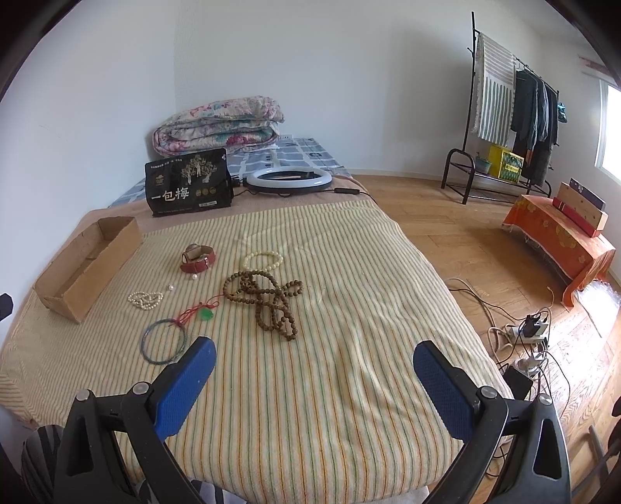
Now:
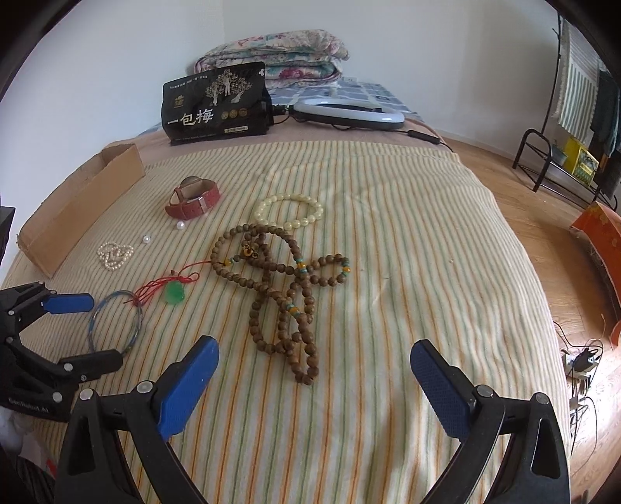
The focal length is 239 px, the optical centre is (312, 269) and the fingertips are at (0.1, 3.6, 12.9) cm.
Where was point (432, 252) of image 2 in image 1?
[350, 271]
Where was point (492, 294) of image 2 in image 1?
[391, 285]
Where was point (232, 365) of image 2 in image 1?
[251, 342]
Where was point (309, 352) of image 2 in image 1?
[292, 325]
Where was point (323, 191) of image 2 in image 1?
[281, 246]
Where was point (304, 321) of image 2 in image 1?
[287, 311]
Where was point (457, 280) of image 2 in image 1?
[367, 283]
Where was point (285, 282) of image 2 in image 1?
[270, 297]
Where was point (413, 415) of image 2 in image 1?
[351, 347]
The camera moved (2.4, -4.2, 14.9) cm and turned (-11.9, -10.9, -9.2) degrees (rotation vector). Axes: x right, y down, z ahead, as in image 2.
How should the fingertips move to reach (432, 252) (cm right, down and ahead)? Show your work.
Match in image 1: (350, 271)
Lens distortion: too large to triangulate
Depth ≈ 19.4 cm
Right of the camera ≈ 10.7 cm
Down from the camera ≈ -1.5 cm
From the fingertips = (right, down, depth) - fingertips = (10.7, -1.5, 19.4) - (0.1, 3.6, 12.9) = (10.6, -5.1, 6.5) cm
Would closing now pinch that exact spot? no
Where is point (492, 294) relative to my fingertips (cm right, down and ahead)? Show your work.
Match in image 1: (391, 285)
Lens distortion: too large to triangulate
Depth ≈ 16.5 cm
Right of the camera ≈ 15.8 cm
Down from the camera ≈ 2.2 cm
From the fingertips = (right, down, depth) - fingertips = (15.8, 2.2, 16.5) - (0.1, 3.6, 12.9) = (15.7, -1.4, 3.6) cm
Would closing now pinch that exact spot? no
